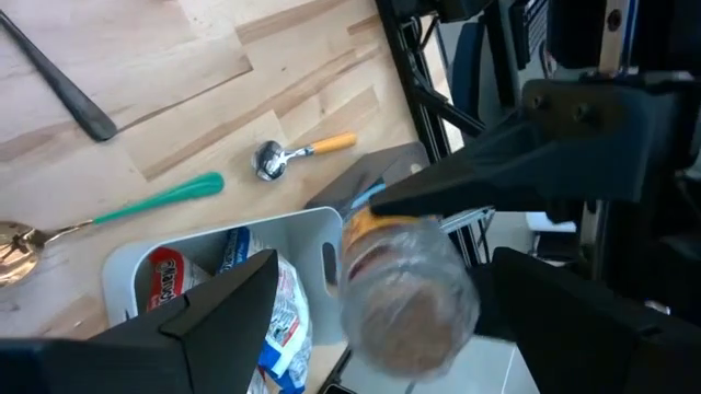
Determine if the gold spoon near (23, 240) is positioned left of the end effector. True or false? True.
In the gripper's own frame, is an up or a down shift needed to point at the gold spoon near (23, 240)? Down.
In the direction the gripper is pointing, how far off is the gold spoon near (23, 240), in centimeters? 9.8 cm.
